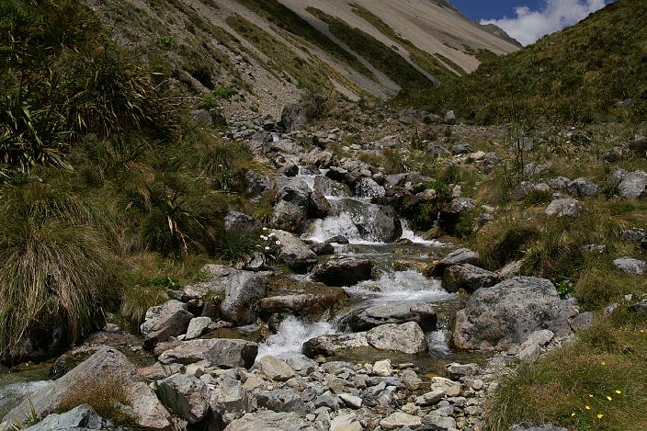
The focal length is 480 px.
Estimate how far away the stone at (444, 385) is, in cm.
490.2
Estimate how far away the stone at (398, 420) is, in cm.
424.2
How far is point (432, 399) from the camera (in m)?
4.645
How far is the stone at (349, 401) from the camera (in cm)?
460.9
